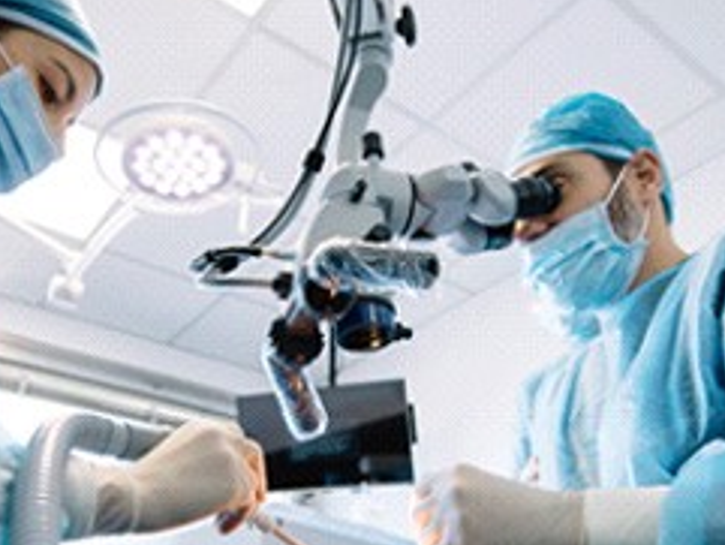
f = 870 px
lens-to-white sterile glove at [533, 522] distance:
752 mm.
